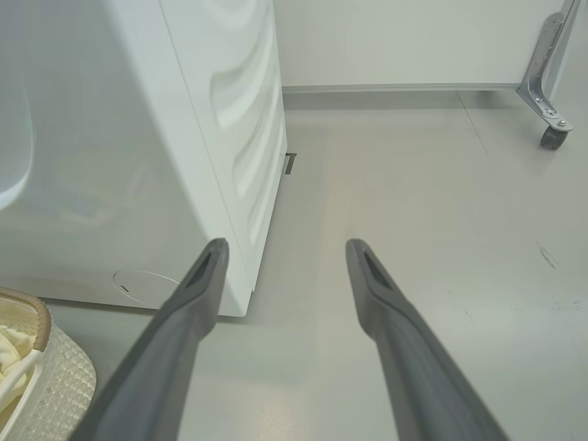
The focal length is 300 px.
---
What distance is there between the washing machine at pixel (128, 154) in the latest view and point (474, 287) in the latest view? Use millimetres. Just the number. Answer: 443
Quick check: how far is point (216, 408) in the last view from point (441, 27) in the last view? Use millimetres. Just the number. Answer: 804
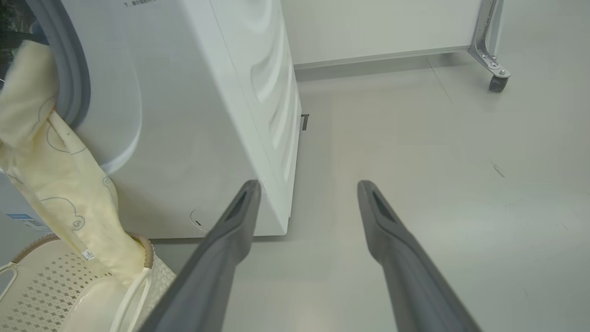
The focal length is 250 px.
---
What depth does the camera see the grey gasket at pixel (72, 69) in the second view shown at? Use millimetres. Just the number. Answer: 244
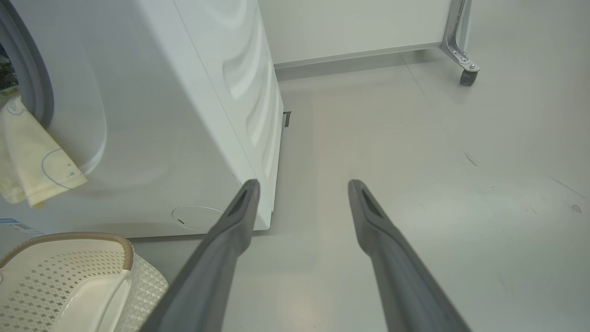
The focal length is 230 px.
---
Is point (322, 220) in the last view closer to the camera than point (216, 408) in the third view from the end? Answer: No
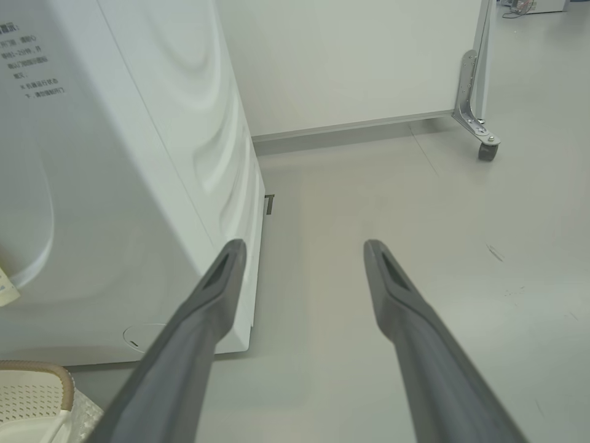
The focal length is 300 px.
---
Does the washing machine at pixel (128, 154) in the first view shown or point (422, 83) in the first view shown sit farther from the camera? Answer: point (422, 83) in the first view shown
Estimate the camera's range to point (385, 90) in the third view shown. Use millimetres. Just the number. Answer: 692
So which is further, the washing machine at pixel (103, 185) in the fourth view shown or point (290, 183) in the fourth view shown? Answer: point (290, 183) in the fourth view shown
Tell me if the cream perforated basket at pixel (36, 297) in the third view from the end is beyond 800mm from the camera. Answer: No
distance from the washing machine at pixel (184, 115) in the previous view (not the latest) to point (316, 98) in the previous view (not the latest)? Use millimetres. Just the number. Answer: 574
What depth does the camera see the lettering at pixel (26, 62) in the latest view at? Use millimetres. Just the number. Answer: 173
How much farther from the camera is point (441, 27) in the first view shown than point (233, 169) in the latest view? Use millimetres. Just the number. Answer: 188
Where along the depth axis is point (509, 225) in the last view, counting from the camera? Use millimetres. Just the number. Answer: 571
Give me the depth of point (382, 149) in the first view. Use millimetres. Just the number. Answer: 685
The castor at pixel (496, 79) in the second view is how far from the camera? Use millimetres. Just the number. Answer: 672
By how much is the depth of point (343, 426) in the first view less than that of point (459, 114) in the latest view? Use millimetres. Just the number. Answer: 533
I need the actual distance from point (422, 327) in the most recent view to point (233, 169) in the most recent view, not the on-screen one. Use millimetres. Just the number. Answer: 436
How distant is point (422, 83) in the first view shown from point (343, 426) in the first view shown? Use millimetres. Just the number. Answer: 734
